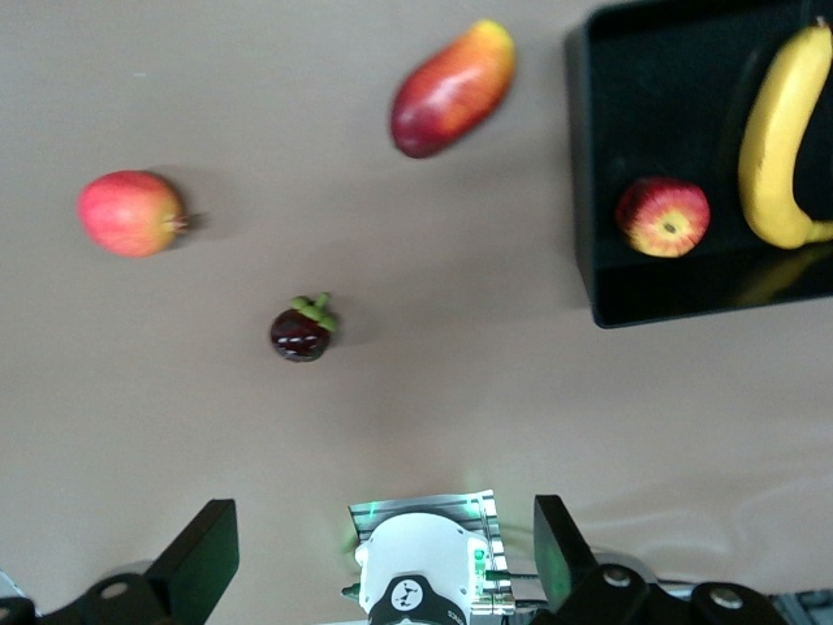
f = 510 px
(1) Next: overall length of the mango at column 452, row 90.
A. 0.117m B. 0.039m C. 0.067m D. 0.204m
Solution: A
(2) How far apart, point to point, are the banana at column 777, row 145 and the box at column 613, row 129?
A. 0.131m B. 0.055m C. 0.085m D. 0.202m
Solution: A
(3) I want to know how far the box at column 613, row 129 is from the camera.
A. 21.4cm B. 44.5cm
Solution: B
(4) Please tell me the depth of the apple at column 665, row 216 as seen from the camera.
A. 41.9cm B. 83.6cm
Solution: A
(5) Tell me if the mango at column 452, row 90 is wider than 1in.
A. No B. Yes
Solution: B
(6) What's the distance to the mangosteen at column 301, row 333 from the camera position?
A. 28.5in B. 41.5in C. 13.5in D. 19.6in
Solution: D
